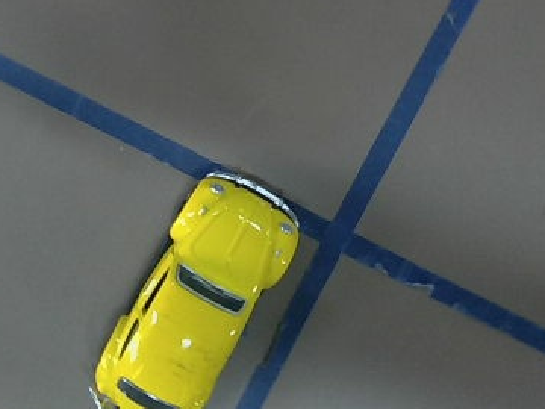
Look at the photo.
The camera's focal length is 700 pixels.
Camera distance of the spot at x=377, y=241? Approximately 0.276 metres
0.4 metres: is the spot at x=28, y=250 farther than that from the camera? No
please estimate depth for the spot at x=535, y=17 Approximately 0.266 metres
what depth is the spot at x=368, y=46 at Approximately 0.263 metres
